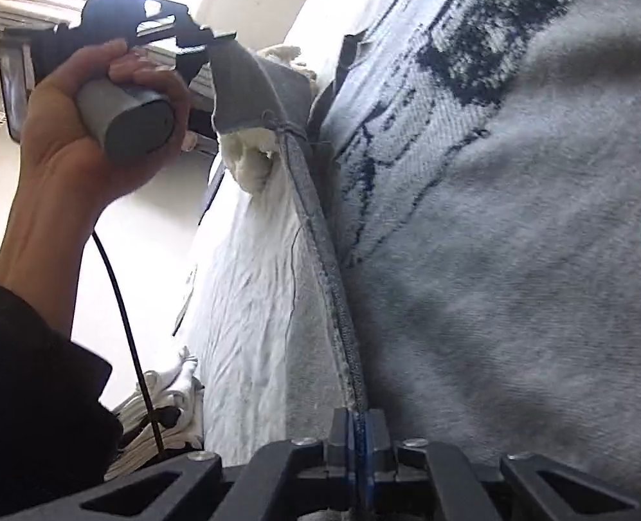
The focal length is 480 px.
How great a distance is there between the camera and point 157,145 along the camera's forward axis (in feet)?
0.775

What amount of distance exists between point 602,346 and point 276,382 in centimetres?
27.7

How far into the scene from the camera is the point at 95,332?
1906 millimetres

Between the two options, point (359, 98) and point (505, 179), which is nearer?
point (505, 179)

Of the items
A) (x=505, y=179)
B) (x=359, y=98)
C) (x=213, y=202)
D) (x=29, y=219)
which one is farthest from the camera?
(x=213, y=202)

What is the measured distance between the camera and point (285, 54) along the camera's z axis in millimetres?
647

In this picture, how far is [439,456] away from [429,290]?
0.113 m

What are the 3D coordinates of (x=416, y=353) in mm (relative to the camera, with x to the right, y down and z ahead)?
(38, 37, 186)

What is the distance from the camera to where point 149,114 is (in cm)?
22.4

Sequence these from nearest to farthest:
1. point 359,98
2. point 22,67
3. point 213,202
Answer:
point 22,67, point 359,98, point 213,202

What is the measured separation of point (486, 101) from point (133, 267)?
226.5 cm

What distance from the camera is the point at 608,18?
0.129 m

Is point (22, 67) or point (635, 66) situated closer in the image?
point (635, 66)

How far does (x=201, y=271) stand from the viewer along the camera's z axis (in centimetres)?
118.2

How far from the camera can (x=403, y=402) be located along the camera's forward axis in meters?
0.179

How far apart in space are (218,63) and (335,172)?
0.143 m

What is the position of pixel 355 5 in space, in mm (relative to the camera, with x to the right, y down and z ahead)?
(45, -377, 634)

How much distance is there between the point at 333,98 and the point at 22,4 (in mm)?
2898

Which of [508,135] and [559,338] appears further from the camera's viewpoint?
[508,135]

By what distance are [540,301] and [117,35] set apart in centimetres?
30.0

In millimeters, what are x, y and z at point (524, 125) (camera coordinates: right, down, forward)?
(77, -53, 166)

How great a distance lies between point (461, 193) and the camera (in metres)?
0.200

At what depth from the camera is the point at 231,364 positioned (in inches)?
20.21
